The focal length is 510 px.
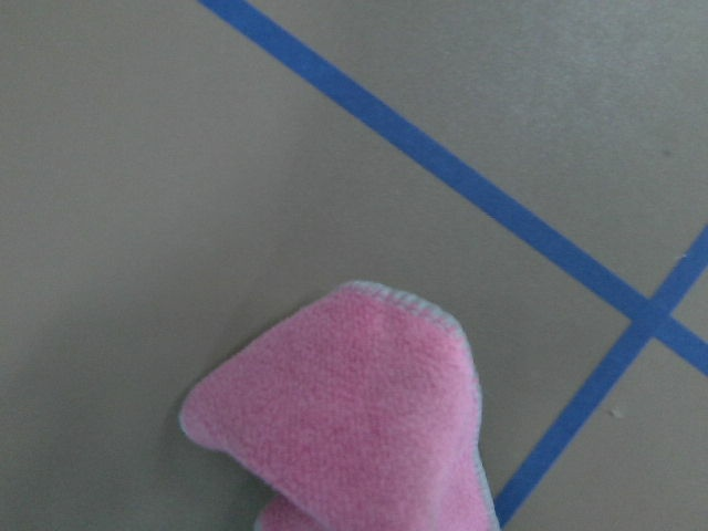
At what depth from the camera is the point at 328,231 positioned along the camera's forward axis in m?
0.185

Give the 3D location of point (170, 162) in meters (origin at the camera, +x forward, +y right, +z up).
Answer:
(0.181, -0.065, 0.036)

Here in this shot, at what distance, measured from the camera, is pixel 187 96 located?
0.588 ft

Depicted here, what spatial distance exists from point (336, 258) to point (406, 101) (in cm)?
6.1

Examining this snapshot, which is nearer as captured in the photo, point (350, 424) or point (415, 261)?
point (350, 424)

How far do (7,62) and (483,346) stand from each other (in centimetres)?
19.7

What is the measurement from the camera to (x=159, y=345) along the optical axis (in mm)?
187

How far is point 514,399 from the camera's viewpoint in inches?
7.57

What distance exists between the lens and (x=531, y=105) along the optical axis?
182mm

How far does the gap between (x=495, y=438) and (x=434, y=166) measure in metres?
0.105

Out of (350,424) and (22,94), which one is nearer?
(350,424)

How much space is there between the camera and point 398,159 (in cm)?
18.3

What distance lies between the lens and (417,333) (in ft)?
0.549

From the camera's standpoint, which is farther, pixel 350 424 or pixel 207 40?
pixel 207 40

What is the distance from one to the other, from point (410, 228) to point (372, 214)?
15mm

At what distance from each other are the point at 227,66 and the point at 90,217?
72 millimetres

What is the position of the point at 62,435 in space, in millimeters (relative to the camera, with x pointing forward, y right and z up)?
(190, -109, -64)

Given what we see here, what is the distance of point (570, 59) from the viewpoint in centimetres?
18.1

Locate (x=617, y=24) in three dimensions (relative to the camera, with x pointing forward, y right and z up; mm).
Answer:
(180, 93, 84)

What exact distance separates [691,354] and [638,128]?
0.087 metres

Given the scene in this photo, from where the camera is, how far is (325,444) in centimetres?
15.3
